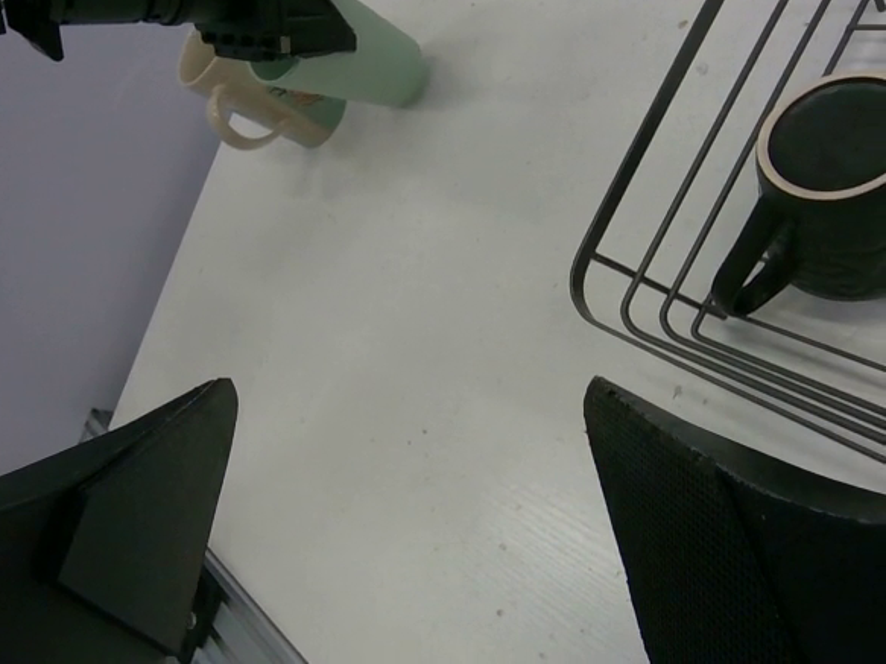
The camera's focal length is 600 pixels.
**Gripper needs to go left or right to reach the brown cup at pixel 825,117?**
To grasp the brown cup at pixel 825,117, the jaws have to slide right.

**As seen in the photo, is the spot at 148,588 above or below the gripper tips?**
The spot at 148,588 appears below the gripper tips in the photo.

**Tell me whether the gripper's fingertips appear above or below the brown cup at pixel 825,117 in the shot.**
The gripper's fingertips appear below the brown cup at pixel 825,117 in the shot.

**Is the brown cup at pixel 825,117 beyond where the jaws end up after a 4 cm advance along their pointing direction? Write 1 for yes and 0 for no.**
1

